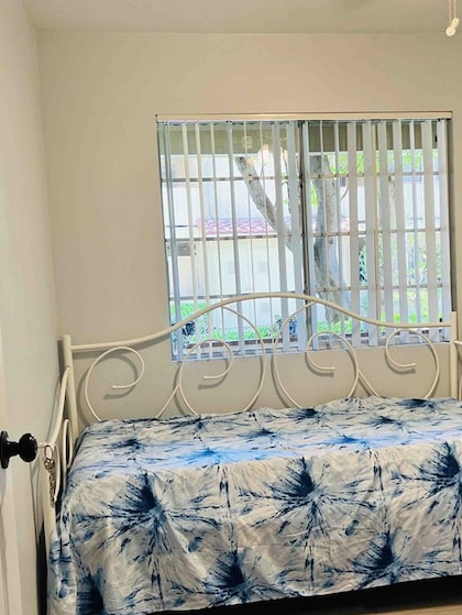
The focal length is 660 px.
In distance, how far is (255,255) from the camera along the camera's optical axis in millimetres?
3342

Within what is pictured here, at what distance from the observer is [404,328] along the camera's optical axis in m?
3.37

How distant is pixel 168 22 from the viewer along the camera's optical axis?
3.07 metres

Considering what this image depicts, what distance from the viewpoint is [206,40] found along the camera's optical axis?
3.23 m

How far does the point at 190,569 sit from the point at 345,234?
73.8 inches

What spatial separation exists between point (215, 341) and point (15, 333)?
4.52 ft

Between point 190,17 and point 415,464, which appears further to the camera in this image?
point 190,17

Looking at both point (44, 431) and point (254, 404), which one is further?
point (254, 404)

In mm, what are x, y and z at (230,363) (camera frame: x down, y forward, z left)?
(283, 3287, 2)

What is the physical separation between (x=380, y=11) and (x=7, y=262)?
2.06 metres

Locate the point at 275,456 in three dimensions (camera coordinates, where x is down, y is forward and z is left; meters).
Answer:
(0.55, 2.38, -0.16)

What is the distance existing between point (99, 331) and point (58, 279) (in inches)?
12.2

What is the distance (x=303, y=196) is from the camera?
132 inches

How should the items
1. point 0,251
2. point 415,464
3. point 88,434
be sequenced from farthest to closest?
1. point 88,434
2. point 415,464
3. point 0,251

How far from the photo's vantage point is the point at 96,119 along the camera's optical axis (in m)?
3.21

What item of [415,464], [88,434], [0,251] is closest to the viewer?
[0,251]

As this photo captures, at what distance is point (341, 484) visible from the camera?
234cm

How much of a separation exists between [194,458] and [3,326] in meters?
0.88

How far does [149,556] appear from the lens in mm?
2227

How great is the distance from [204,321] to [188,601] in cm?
145

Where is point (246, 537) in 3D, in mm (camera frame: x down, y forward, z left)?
(807, 2260, -56)

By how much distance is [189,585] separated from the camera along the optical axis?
2224mm

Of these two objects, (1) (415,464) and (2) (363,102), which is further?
(2) (363,102)
